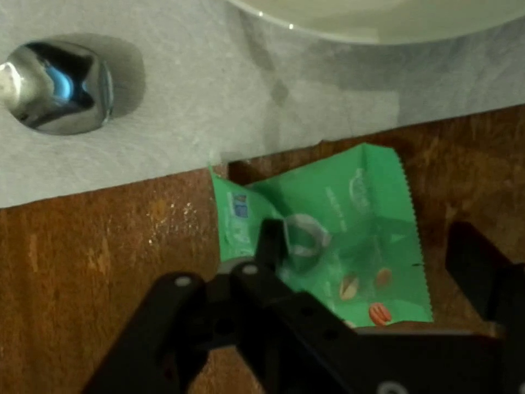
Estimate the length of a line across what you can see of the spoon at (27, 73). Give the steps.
Real span ~ 3.5 cm
Endpoints: (19, 121), (34, 41)
Span in the image = sqrt((34 - 19)**2 + (121 - 41)**2) = 81 px
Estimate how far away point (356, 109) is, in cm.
16.9
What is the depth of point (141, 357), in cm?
8.5
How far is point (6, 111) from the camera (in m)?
0.182
